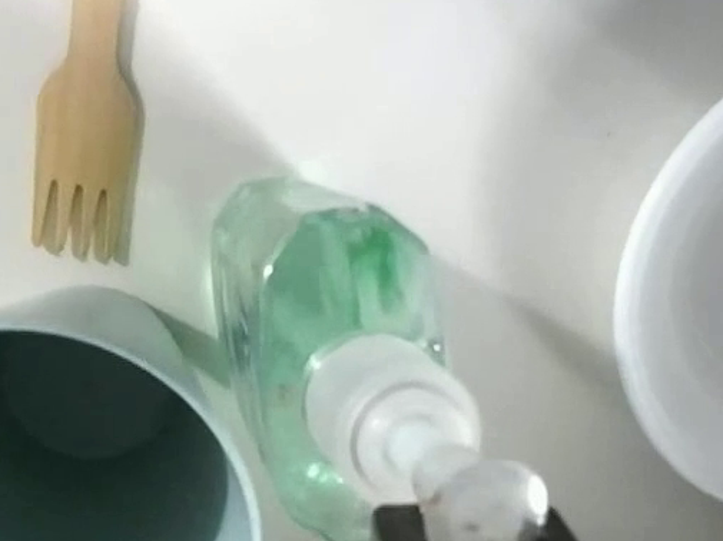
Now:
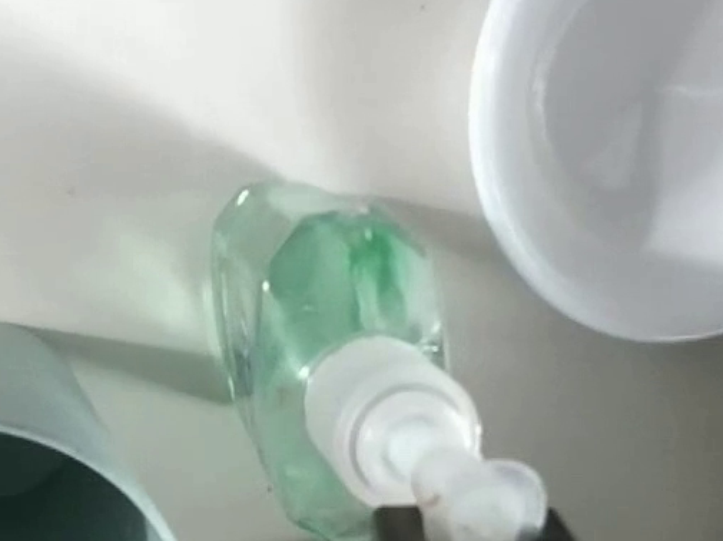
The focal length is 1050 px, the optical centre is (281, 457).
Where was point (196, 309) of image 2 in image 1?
hidden
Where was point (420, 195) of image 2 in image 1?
[557, 312]
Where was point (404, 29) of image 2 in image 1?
[586, 148]
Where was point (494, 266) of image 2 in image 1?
[601, 392]
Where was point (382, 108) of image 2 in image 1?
[544, 213]
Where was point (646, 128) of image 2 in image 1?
out of view
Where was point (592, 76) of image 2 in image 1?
out of view
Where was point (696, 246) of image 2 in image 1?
out of view
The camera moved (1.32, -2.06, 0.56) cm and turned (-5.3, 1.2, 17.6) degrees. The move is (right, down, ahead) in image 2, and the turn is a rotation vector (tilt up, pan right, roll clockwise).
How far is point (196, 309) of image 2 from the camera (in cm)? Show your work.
In image 1: hidden, so can't triangulate
Estimated depth ≈ 31.1 cm
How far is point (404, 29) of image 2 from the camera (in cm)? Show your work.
In image 1: (586, 148)
Lens distortion: small
Without the rotation = (586, 148) rotated by (5.3, -1.2, -17.6) degrees = (447, -36)
Disparity in y = -36 − 29 = -65 px
Pixels from centre = -36 − 457 = -493 px
Depth = (focal length × move down − pixels from centre × move ahead) ÷ disparity = (1050 × (-2.06) − (-493) × 0.56) ÷ (-65) = (-2163 − (-276.08)) ÷ (-65) = -1886.92 ÷ (-65) = 29.0 cm
